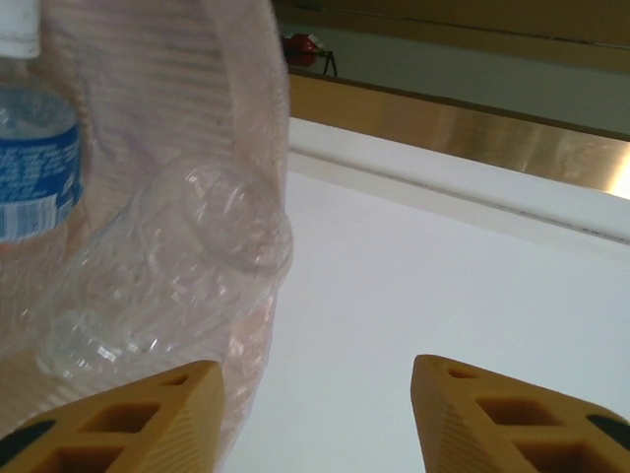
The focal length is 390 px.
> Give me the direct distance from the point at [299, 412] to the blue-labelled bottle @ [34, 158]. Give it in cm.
about 54.1 cm
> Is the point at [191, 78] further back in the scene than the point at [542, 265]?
no
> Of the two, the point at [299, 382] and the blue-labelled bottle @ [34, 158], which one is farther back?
the point at [299, 382]
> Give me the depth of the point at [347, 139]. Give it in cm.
about 43.3 cm
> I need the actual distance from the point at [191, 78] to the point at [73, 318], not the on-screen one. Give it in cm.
about 13.3 cm
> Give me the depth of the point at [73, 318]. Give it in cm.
about 18.9 cm
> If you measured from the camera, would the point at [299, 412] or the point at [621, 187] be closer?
the point at [621, 187]
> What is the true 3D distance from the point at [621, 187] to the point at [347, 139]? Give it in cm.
about 26.1 cm
